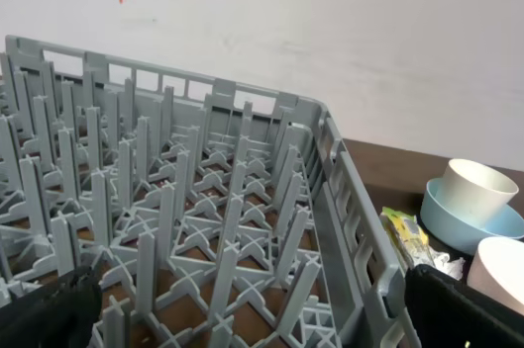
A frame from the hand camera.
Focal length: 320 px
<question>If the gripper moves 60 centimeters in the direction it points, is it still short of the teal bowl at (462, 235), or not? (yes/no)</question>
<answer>No.</answer>
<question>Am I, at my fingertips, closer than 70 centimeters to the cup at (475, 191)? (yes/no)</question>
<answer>Yes.</answer>
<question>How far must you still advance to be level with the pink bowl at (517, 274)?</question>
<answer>19.5 centimeters.</answer>
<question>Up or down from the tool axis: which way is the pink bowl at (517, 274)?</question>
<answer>Down.</answer>
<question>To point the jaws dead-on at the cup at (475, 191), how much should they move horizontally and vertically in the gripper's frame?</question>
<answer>Right: 25.9 centimeters and down: 11.1 centimeters.</answer>
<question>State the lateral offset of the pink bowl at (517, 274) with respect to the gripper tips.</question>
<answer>Right: 29.6 centimeters.</answer>
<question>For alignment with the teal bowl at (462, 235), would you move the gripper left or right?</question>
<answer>Right.</answer>
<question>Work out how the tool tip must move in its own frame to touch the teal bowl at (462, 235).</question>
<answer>Right: 25.1 centimeters, down: 16.3 centimeters and forward: 23.4 centimeters.</answer>
